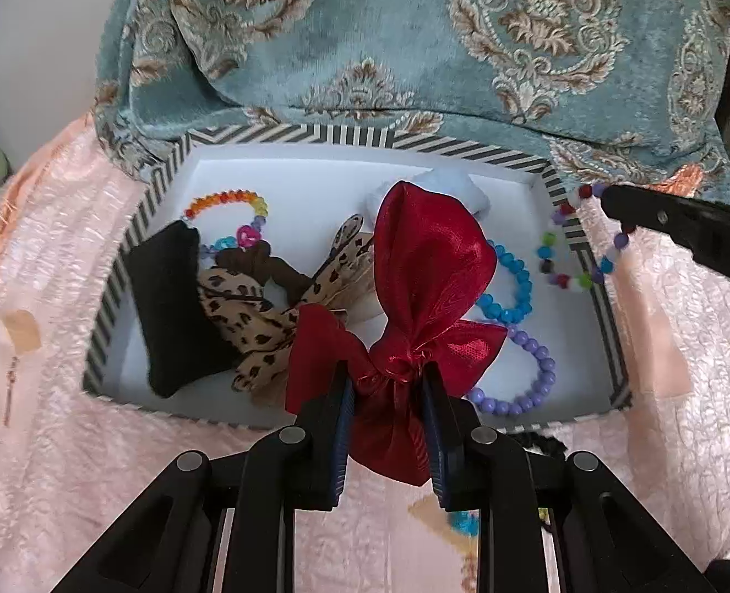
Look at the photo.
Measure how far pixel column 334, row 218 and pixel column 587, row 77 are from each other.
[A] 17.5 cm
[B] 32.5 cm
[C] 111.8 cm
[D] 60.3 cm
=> B
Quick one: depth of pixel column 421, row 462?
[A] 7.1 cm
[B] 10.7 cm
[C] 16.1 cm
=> B
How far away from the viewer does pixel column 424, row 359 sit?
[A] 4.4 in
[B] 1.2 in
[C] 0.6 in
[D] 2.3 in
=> A
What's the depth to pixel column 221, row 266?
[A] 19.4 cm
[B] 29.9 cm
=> A
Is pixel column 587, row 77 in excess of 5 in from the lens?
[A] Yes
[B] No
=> A
